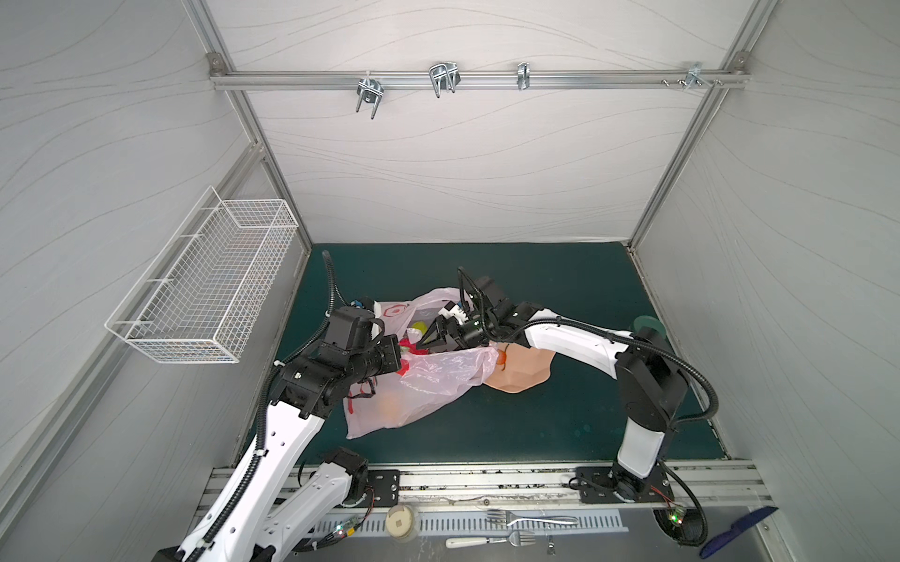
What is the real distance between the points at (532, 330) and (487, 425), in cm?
36.1
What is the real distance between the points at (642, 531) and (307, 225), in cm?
126.2
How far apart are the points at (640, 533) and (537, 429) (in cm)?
27.4
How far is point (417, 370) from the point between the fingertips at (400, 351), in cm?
5.7
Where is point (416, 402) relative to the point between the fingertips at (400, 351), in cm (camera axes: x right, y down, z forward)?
3.9, 9.8, -2.6
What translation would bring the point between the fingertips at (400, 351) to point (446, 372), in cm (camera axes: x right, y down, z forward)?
9.9, 3.9, -2.2
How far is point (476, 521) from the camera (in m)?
0.71
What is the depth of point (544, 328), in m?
0.60
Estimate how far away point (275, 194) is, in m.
1.07
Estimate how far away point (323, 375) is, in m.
0.47
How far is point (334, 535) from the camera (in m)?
0.68
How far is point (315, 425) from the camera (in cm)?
45.5
